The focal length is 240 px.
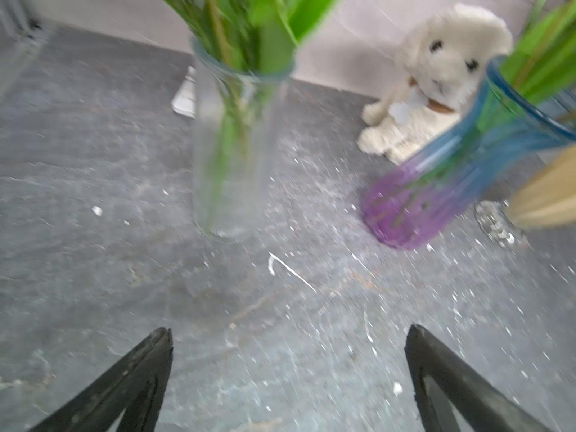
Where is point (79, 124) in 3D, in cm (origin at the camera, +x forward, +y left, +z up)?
(31.8, 27.8, 11.5)

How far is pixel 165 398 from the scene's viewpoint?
8.48 inches

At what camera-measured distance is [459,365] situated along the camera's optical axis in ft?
0.240

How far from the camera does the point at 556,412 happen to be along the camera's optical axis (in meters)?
0.306

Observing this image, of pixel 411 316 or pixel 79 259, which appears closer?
pixel 79 259

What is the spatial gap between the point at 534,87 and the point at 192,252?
1.178 feet

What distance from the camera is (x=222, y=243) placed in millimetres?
294

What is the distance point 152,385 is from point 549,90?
1.083 ft

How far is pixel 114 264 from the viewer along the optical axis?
25.3cm

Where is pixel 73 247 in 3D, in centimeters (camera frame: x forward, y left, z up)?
(25.0, 22.0, -3.0)

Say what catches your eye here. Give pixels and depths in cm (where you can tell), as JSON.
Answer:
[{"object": "clear glass cylinder vase", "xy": [232, 157]}, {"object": "purple-to-blue ribbed glass vase", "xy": [430, 187]}, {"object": "white plush dog", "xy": [440, 75], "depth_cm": 31.6}]

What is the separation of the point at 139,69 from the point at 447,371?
1.682 ft

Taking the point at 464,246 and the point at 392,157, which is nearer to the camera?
the point at 464,246

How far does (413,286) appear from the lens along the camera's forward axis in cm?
33.8

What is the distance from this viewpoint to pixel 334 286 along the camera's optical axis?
30.6cm

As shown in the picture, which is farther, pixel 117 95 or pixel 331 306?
pixel 117 95

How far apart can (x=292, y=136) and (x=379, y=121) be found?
0.192m

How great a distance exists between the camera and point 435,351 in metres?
0.080
